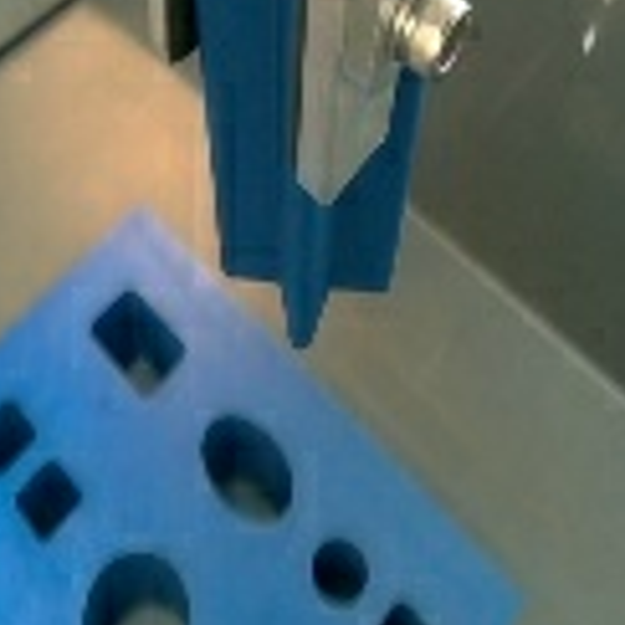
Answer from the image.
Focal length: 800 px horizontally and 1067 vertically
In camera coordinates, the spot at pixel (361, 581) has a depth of 13.6 in.
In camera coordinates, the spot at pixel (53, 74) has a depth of 20.4 in.
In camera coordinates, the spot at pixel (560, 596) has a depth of 15.4 in.
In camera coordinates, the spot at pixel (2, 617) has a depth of 12.4 in.
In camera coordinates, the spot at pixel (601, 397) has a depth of 17.3 in.
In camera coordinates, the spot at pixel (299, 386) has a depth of 14.7 in.
